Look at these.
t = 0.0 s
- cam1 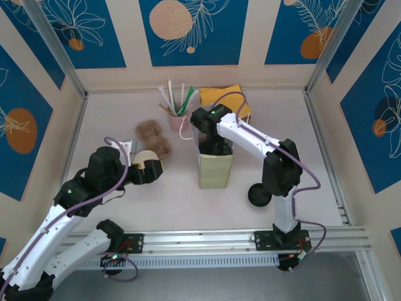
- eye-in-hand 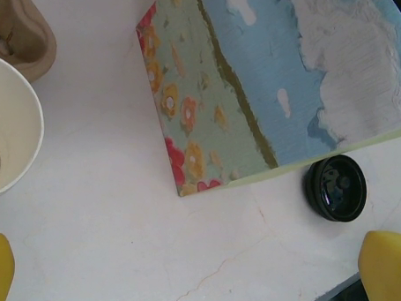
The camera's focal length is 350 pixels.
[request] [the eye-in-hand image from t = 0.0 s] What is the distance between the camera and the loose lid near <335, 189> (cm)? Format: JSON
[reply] {"answer_cm": 48.3}
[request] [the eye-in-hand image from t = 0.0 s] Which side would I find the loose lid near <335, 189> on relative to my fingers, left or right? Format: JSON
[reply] {"answer": "right"}
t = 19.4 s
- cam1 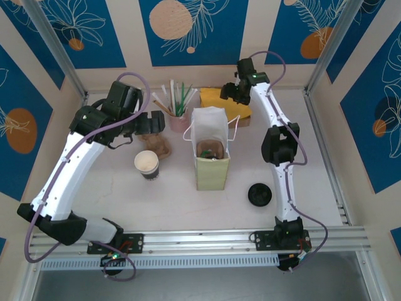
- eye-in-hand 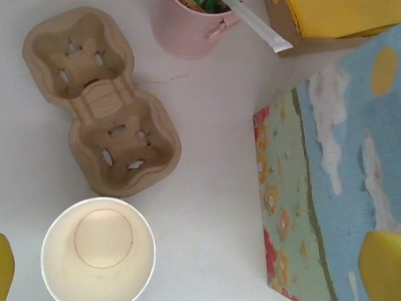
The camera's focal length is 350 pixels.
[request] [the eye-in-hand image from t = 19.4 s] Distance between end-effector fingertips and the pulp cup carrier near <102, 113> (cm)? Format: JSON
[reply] {"answer_cm": 29.0}
